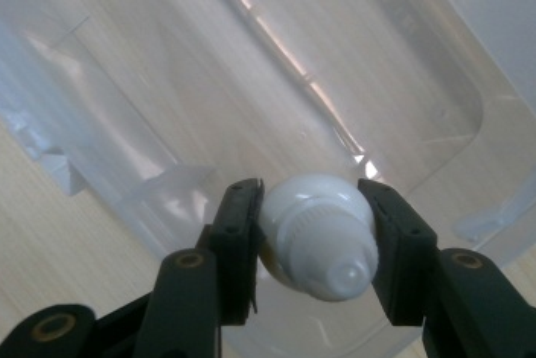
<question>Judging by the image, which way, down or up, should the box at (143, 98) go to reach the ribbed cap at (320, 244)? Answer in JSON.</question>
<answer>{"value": "down"}</answer>
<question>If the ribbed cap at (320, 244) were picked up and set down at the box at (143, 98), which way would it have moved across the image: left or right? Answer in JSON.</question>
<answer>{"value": "left"}</answer>
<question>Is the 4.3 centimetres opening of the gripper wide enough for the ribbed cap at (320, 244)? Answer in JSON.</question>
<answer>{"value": true}</answer>
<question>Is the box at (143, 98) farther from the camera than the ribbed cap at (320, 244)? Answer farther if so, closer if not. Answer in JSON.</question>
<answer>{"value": "farther"}</answer>
